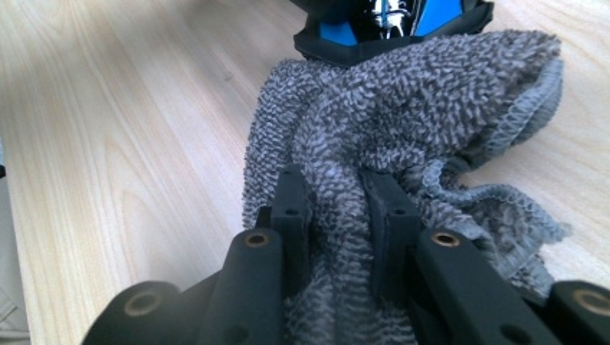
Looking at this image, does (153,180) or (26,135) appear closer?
(153,180)

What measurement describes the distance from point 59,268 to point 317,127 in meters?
0.157

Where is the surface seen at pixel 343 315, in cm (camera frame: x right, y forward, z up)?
(1.0, 7.7, -3.5)

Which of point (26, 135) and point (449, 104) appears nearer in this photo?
point (449, 104)

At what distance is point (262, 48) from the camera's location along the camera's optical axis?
6.77 inches

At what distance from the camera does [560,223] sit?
101 millimetres

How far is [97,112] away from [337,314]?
19.7cm

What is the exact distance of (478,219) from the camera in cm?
8.6

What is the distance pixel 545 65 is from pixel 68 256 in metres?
0.211

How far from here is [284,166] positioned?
102mm

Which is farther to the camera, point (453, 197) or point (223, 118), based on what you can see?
point (223, 118)

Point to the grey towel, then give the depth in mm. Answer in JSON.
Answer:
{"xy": [403, 108], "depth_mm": 87}

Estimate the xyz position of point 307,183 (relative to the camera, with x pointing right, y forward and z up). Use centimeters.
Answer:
(0.1, 8.9, -0.3)

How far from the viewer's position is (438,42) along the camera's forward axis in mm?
87

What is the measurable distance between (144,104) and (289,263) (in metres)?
0.158

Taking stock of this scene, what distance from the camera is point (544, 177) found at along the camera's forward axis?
0.353 feet

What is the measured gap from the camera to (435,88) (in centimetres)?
8.4

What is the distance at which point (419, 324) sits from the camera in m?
0.062
